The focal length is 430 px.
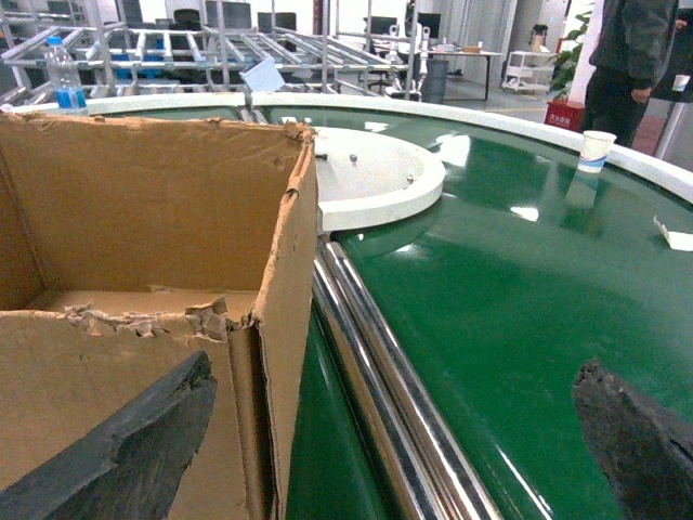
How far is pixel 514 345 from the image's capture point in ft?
1.55

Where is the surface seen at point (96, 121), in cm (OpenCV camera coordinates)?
(-24.2, -13.9, 40.5)

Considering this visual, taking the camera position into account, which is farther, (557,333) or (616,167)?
(616,167)

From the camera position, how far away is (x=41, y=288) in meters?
0.48

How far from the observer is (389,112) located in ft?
4.92

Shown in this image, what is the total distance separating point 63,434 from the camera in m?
0.18

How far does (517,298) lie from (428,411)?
0.781ft

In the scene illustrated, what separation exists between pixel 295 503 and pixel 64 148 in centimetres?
38.2

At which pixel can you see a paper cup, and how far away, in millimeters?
[592,148], 1017 millimeters

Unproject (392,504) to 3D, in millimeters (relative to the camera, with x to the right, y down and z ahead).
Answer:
(28, 170, 311)

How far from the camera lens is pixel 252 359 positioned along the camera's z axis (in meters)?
0.16

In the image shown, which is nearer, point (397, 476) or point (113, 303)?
point (397, 476)

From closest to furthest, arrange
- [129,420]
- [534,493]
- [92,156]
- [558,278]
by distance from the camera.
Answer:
[129,420], [534,493], [92,156], [558,278]

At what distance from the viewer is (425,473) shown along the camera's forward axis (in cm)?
33.1

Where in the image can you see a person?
(639, 54)

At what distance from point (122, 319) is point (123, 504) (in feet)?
0.30

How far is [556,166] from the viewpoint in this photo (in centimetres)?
104.8

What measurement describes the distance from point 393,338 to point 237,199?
0.22 metres

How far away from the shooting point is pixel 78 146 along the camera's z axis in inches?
16.24
